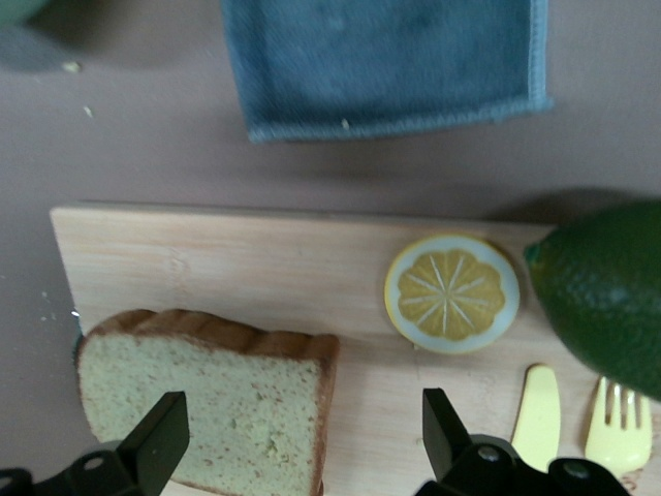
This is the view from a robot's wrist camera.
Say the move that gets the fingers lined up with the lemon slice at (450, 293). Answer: 6.3cm right and 3.8cm up to line up with the lemon slice at (450, 293).
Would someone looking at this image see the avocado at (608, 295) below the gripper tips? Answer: No.
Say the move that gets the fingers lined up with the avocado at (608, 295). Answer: 9.1cm right and 5.2cm up to line up with the avocado at (608, 295).
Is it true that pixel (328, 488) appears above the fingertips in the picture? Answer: No.
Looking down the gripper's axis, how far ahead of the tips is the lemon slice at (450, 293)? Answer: Around 1.7cm forward.
